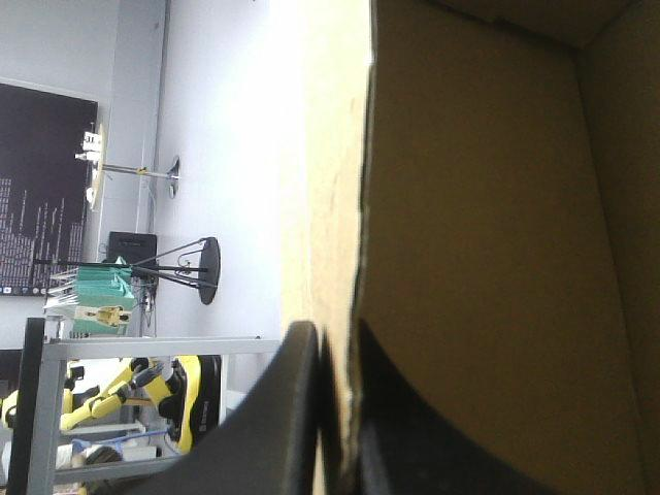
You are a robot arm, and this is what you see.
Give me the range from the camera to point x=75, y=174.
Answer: ~4.17 meters
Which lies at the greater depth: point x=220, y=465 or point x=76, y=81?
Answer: point x=76, y=81
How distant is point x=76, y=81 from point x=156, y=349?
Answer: ~3.49 meters
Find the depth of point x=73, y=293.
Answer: ~2.85 meters
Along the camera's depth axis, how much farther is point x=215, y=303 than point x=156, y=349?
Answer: ~1.55 meters
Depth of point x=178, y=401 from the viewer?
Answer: ~2.84 meters
